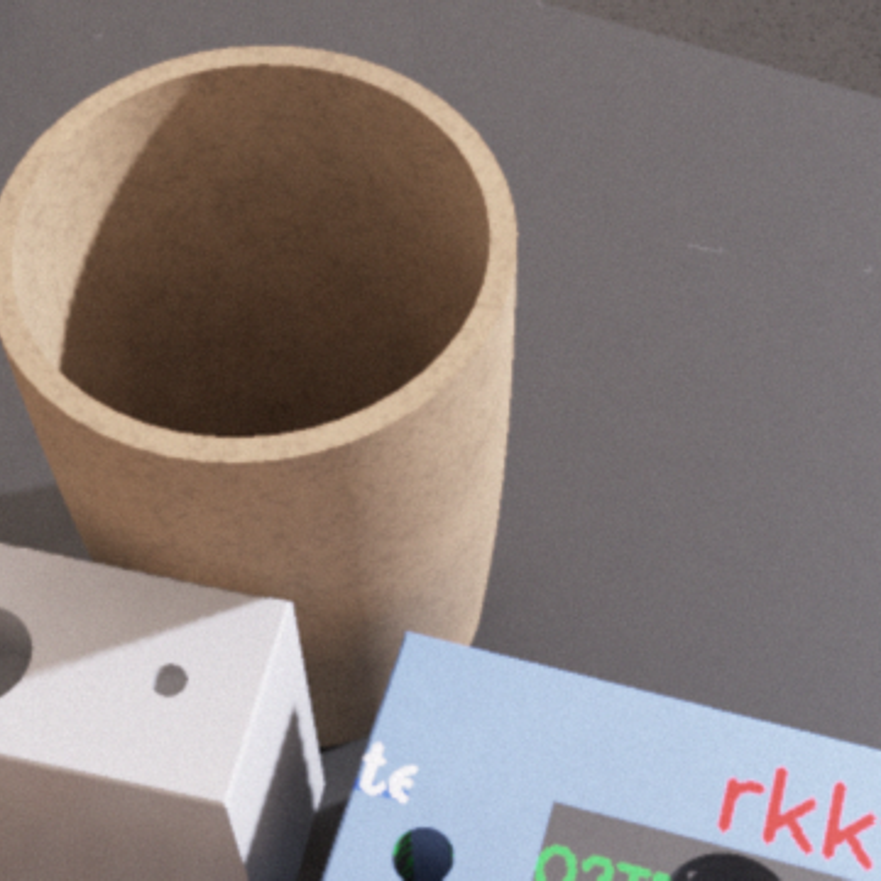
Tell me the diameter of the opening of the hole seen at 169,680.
5 millimetres
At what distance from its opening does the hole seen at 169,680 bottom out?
3 millimetres
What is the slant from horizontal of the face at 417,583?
88 degrees
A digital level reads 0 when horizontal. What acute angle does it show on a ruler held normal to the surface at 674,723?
90 degrees
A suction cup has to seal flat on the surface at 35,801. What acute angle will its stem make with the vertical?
90 degrees
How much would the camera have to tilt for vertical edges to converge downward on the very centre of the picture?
33 degrees
